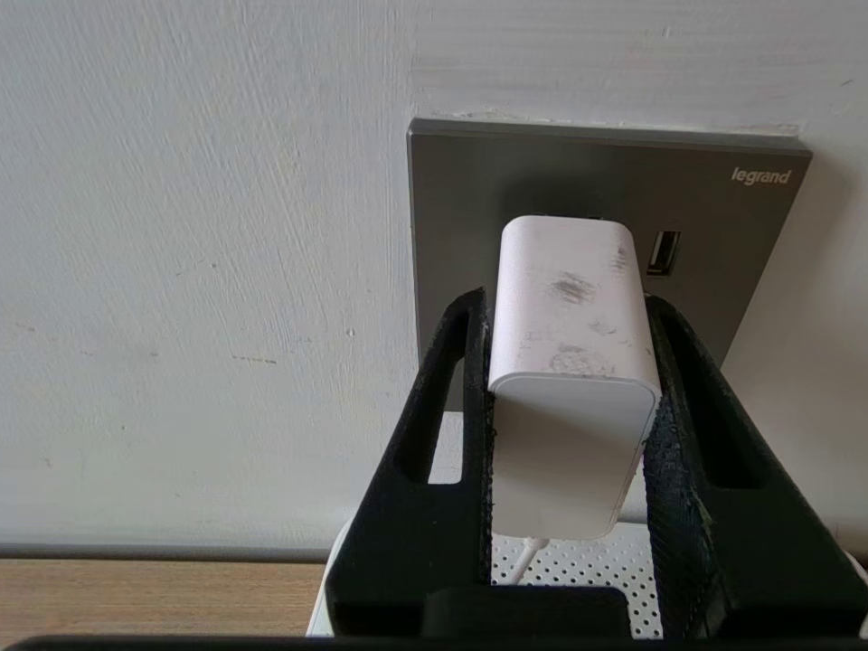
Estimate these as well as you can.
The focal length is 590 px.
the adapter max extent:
7.3 cm
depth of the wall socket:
13.5 cm
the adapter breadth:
2.8 cm
